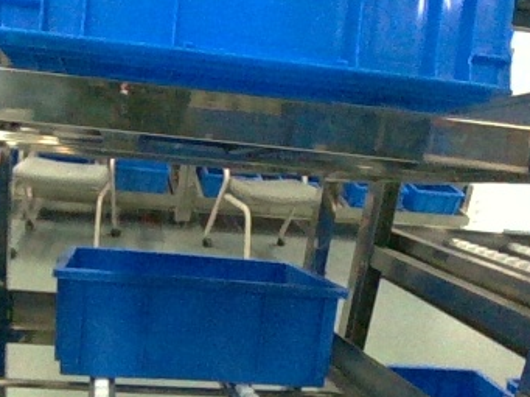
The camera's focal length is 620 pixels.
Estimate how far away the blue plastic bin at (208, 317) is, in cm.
101.5
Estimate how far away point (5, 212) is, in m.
1.20
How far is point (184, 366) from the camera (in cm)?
101.9
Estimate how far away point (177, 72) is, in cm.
46.8
